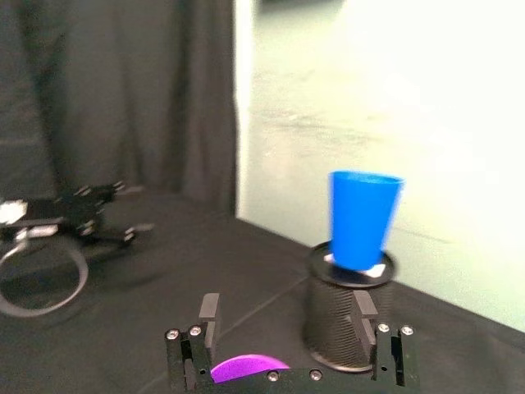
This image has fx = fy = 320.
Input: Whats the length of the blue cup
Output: 94 millimetres
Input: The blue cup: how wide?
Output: 47 millimetres
